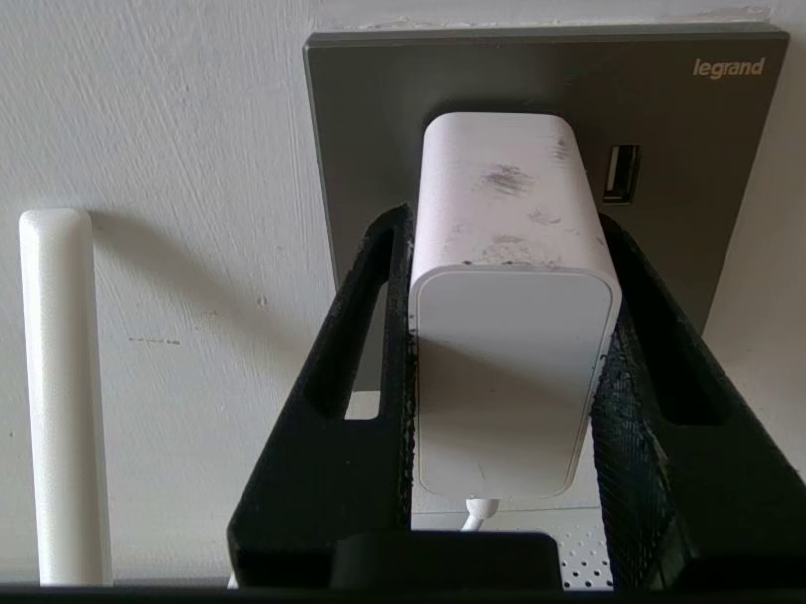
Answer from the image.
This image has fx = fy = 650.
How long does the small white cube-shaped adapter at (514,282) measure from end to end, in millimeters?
Around 70 mm.
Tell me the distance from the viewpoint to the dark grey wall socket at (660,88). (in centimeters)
Around 12.0 cm.
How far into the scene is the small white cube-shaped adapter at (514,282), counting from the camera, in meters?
Around 0.091 m.
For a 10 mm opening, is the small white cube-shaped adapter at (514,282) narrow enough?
No.
